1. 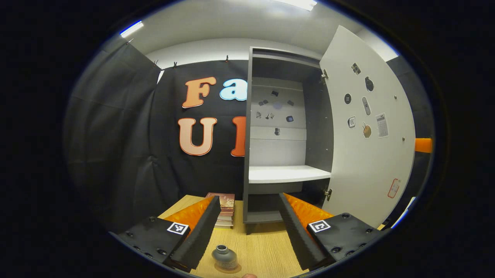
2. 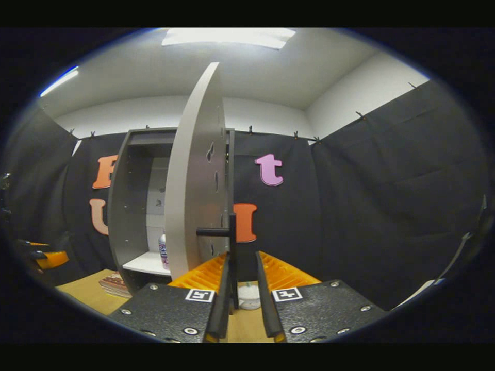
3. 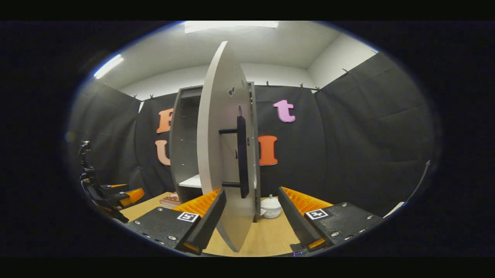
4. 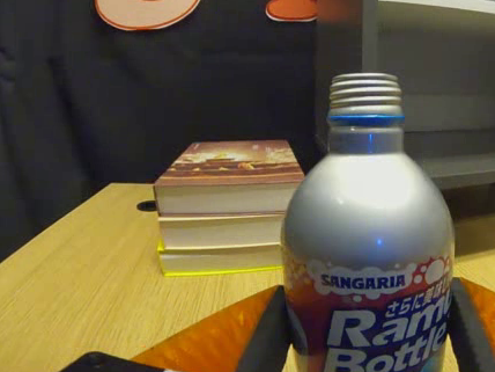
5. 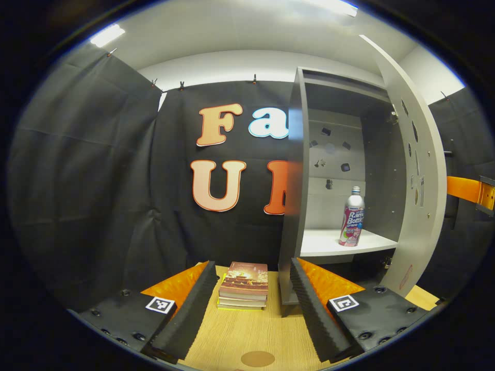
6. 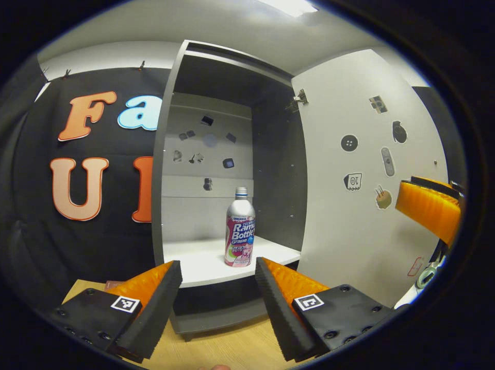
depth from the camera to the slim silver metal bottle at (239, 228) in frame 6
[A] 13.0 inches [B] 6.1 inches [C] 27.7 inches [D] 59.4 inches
[A]
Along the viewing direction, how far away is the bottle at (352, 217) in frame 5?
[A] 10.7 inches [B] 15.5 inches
[B]
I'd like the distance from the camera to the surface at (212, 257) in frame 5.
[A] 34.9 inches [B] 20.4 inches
[A]
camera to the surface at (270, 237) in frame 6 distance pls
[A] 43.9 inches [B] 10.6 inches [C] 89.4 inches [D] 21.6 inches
[D]
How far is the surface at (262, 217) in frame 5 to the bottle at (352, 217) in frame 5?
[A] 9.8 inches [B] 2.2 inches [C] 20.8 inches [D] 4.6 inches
[C]
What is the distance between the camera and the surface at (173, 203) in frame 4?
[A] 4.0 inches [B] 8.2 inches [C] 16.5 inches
[B]
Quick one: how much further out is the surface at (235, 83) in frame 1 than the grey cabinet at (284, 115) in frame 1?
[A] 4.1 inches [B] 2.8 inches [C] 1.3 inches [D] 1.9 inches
[A]
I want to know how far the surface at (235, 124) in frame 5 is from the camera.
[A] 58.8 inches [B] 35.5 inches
[B]
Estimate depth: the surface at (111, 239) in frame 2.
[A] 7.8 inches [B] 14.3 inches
[B]
